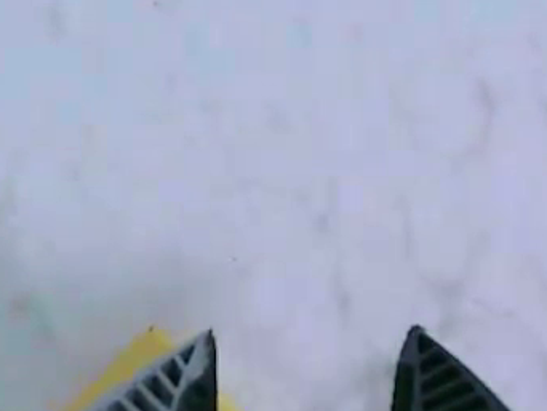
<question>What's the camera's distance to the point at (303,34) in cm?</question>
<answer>The point at (303,34) sits about 19.5 cm away.</answer>
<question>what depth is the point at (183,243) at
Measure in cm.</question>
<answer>It's roughly 18.4 cm from the lens.</answer>
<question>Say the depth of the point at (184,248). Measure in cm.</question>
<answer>The camera is 18.3 cm from the point at (184,248).</answer>
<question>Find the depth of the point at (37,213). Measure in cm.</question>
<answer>About 18.6 cm from the camera.</answer>
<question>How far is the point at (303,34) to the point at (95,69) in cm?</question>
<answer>About 5.6 cm.</answer>
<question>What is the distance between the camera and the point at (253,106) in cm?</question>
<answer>I'd say 19.1 cm.</answer>
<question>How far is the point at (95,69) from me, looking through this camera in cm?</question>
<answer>Looks like 19.4 cm.</answer>
